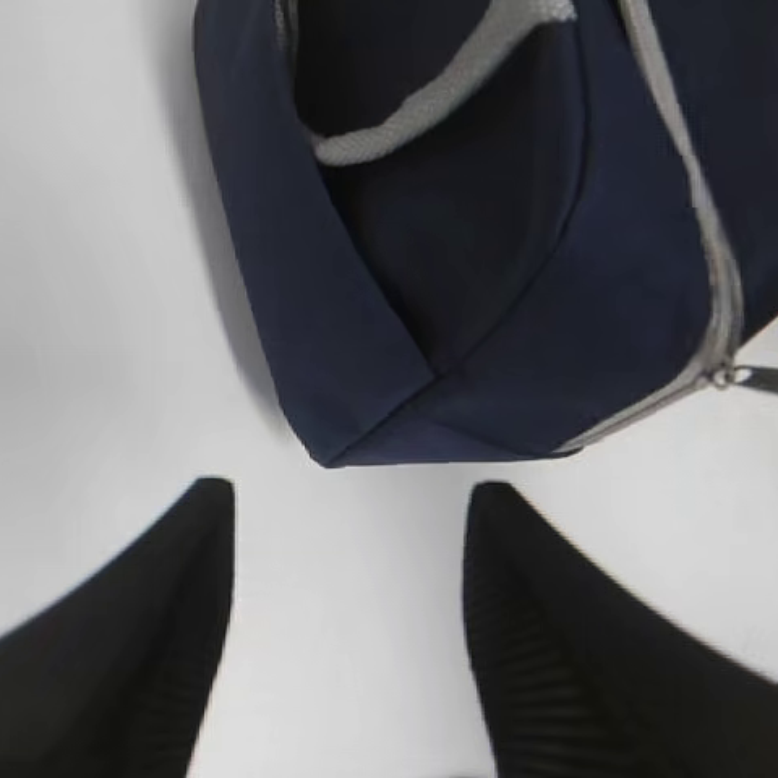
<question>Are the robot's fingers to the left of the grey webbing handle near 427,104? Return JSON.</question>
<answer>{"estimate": true}</answer>
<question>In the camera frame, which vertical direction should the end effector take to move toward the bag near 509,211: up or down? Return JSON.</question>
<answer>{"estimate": "up"}</answer>
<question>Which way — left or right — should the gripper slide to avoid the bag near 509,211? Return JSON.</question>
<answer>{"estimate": "left"}</answer>
